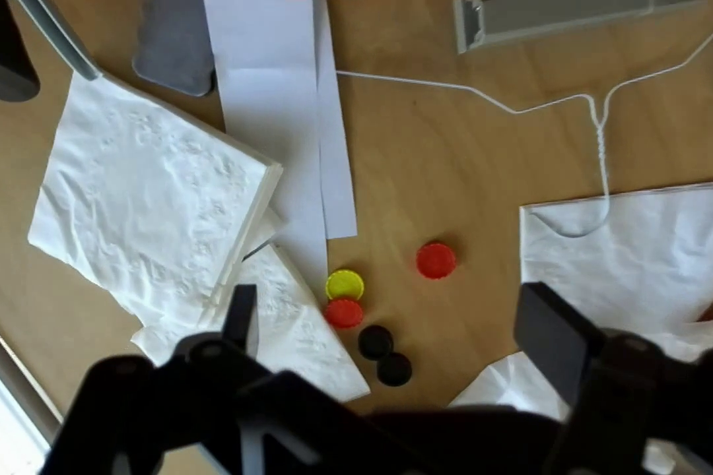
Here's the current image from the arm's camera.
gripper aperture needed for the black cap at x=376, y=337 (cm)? 3.0 cm
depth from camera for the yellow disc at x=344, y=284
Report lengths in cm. 40.6 cm
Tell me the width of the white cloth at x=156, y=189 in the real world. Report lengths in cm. 17.2 cm
